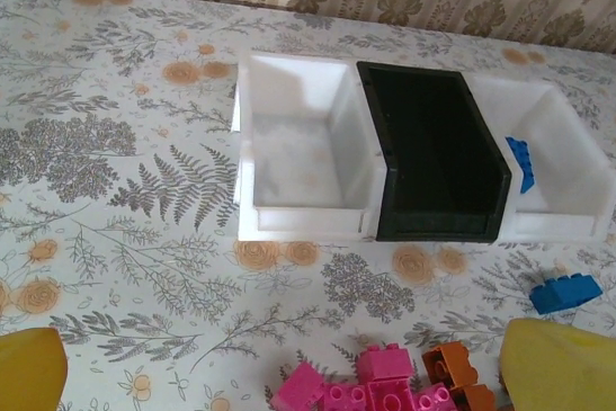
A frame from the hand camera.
With a single light equally far from each, which of the black bin near [439, 223] or the loose blue brick near [565, 292] would shade a tinier patch of the surface behind it?
The loose blue brick.
If the two vertical halves of the frame changed places, would the black bin near [439, 223] be found to the left of the centre line?
Yes.
Is it false that the loose blue brick near [565, 292] is bigger than the black bin near [439, 223] in real life?
Yes.
